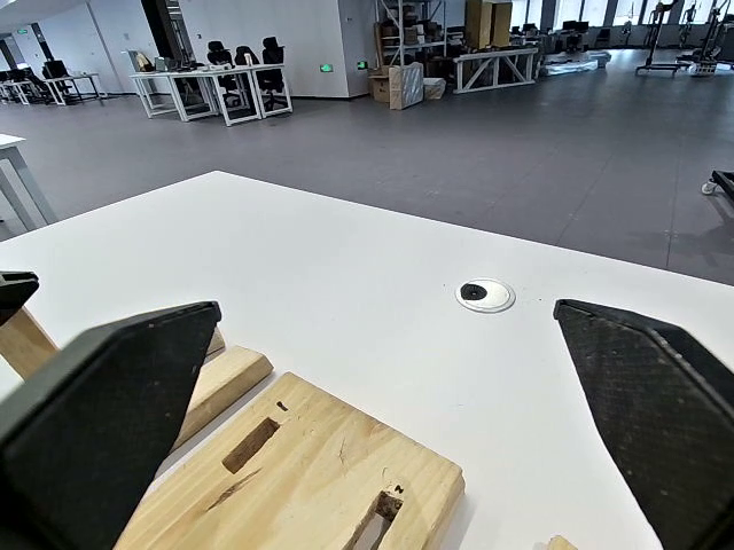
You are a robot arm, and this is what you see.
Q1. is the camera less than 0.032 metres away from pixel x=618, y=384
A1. Nope.

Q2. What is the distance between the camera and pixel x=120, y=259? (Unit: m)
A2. Roughly 0.468 metres.

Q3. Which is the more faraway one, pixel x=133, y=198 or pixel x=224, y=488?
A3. Pixel x=133, y=198.

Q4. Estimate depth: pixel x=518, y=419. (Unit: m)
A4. Roughly 0.227 metres.

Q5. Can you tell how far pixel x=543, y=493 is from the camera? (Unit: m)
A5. Roughly 0.190 metres.

